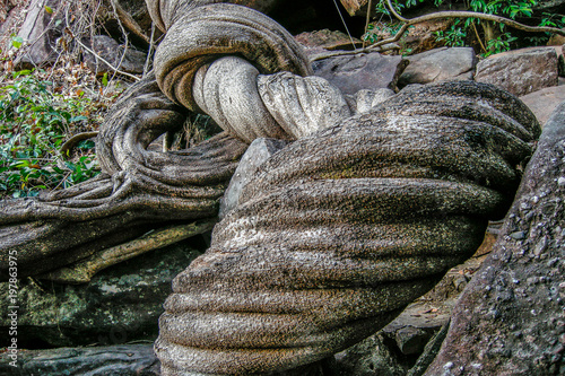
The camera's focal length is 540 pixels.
direct distance the flat stone slab at pixel (361, 71)–the large boulder at pixel (520, 70):
64 cm
shallower of the knotted root coil at pixel (346, 232) and the large boulder at pixel (520, 70):
the knotted root coil
the flat stone slab at pixel (361, 71) distance to camera:
235 cm
